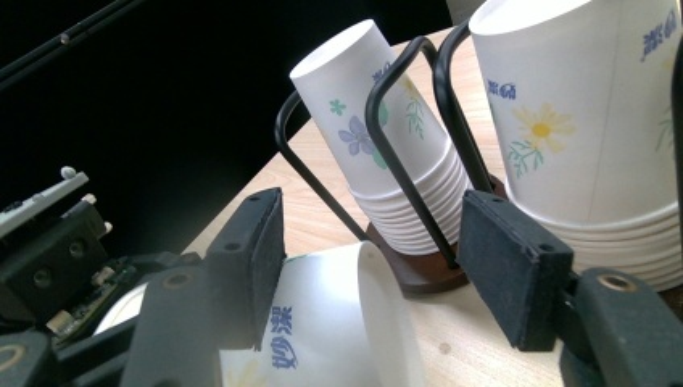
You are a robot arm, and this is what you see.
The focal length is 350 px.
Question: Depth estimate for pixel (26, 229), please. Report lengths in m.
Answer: Close to 0.16 m.

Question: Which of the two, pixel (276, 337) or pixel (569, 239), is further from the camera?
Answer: Pixel (569, 239), by depth.

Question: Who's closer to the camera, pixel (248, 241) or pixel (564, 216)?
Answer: Pixel (248, 241) is closer.

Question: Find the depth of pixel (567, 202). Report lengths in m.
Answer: That's 0.13 m.

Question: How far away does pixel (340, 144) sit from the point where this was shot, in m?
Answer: About 0.19 m.

